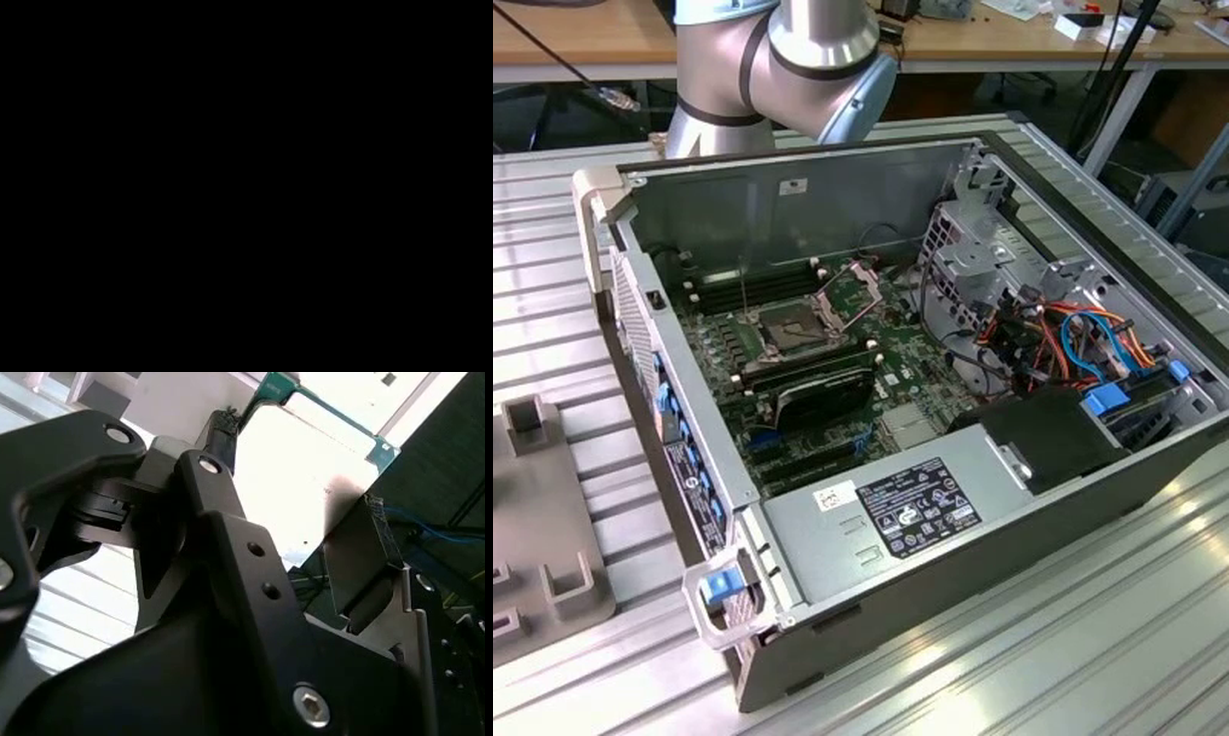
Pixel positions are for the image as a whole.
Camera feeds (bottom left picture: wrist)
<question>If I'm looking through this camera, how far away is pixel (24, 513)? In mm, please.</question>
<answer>78 millimetres</answer>
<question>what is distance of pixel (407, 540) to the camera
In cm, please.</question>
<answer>138.4 centimetres</answer>
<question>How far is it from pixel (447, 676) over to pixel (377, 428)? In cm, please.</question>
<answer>28.5 centimetres</answer>
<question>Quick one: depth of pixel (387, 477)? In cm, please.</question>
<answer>129.3 centimetres</answer>
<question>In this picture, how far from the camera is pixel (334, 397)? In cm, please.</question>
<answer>33.4 centimetres</answer>
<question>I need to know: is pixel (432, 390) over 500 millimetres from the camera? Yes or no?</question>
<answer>No</answer>
